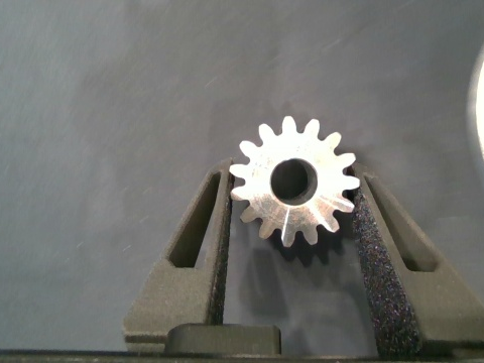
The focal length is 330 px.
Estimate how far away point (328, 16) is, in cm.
13.7
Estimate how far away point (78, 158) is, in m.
0.143
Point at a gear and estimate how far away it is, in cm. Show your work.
Pixel: (304, 160)
Edge pixels: (260, 218), (337, 132)
Size in pixels = √((337 - 260)² + (218 - 132)²) = 115 px
Real size ≈ 3.9 cm
Depth = focal length × real size / size in pixels = 330 × 3.9 / 115 = 11.2 cm
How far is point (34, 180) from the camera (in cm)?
14.4
